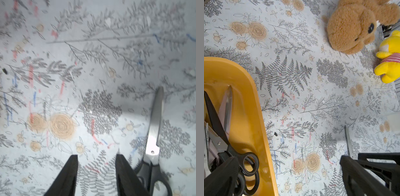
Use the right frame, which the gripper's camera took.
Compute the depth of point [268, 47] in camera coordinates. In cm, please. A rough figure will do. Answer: 26
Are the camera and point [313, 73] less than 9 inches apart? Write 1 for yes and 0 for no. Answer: 0
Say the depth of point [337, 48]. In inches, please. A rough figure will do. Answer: 14
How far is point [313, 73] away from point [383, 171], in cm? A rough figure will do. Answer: 23
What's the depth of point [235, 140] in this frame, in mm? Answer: 181
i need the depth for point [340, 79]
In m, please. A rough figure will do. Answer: 0.37
